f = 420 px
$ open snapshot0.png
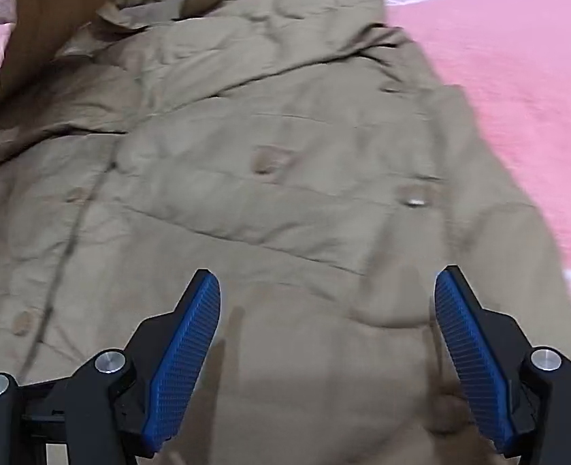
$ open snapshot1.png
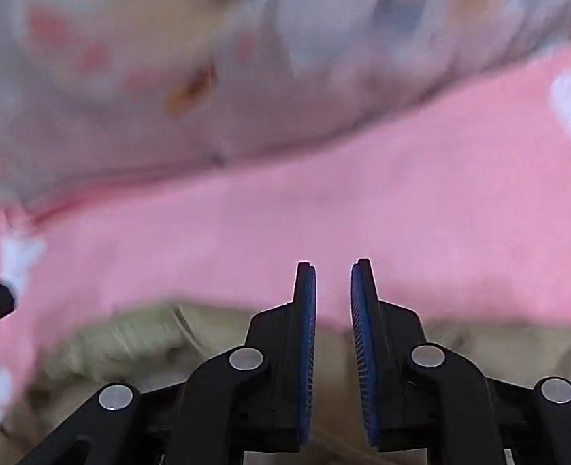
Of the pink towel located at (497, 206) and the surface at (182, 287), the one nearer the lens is the pink towel located at (497, 206).
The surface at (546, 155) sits 23.7 cm from the camera.
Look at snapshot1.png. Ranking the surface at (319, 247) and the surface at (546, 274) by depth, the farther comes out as the surface at (319, 247).
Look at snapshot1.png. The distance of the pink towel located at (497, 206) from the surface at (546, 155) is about 5.6 cm.
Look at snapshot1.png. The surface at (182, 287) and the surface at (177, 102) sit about 12.7 cm from each other.
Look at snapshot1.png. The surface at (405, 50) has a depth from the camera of 24.9 cm.
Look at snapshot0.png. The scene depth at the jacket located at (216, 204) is 18.7 cm.
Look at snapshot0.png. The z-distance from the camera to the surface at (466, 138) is 19.0 cm.
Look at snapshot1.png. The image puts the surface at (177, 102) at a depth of 26.2 cm.
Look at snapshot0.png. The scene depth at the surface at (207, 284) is 11.5 cm.
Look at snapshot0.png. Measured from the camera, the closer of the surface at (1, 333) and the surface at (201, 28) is the surface at (1, 333).
